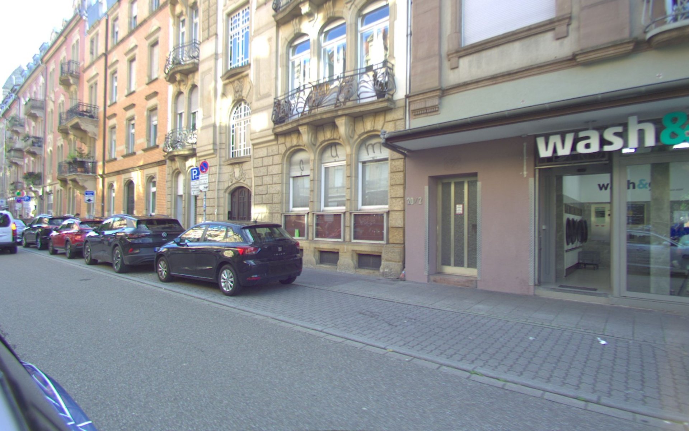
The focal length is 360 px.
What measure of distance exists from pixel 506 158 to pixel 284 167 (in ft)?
22.5

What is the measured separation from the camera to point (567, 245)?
7.95m

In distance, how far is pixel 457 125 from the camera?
262 inches

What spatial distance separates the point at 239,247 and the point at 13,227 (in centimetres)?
1479

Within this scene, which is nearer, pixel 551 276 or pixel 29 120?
pixel 551 276

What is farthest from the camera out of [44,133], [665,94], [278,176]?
[44,133]

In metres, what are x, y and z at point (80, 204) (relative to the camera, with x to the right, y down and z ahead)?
(-18.28, -0.66, 25.26)

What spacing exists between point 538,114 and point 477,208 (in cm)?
250

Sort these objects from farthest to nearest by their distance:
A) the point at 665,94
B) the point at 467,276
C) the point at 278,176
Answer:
the point at 278,176, the point at 467,276, the point at 665,94

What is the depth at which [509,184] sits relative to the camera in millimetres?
6968

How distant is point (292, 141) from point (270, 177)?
1514mm

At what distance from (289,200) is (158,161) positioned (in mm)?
9227

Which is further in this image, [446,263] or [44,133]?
[44,133]

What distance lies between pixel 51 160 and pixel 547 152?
39.2m

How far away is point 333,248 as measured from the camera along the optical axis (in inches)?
392

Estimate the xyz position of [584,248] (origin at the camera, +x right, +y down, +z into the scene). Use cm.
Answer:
(706, 94, 1031)

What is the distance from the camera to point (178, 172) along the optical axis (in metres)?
16.5

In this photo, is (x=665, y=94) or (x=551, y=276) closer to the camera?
(x=665, y=94)

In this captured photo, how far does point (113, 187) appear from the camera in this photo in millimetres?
22040

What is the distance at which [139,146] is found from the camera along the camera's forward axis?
62.7 ft

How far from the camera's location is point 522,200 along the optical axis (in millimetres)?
6839

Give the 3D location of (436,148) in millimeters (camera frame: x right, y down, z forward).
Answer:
(2175, -1431, 7966)

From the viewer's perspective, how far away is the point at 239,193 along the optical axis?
45.0 ft
